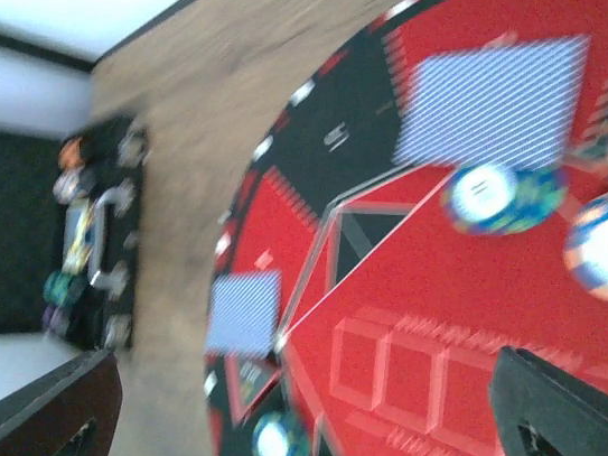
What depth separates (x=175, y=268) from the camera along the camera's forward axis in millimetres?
458

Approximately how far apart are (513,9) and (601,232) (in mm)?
126

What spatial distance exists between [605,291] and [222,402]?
1.007ft

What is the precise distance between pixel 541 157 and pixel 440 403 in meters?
0.140

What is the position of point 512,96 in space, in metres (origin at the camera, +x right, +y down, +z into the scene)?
(0.105, -0.066, 0.218)

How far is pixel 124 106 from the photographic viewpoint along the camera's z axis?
0.580 metres

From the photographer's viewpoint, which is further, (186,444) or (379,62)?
(186,444)

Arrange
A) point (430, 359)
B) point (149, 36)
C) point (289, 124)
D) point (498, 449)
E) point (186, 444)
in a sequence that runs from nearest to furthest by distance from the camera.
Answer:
1. point (498, 449)
2. point (430, 359)
3. point (289, 124)
4. point (186, 444)
5. point (149, 36)

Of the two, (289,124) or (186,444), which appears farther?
(186,444)

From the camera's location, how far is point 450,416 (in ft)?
0.779

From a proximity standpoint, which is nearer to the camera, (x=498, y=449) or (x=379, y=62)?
(x=498, y=449)

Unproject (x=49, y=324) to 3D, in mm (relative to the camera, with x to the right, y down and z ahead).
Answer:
(-361, 137, 613)

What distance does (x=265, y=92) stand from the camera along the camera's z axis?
37.0 cm

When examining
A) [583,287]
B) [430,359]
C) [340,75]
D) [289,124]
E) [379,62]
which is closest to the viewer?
[583,287]

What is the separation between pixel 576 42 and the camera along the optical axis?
8.04 inches

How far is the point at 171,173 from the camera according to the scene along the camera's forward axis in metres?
0.476

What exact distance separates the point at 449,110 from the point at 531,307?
0.112 meters

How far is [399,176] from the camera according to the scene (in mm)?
270

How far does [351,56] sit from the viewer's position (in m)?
0.303

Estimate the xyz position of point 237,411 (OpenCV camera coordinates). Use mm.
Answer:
(-54, 149, 357)

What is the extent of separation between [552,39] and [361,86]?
0.118m

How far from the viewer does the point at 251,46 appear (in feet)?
1.275

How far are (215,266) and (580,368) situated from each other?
0.293 metres
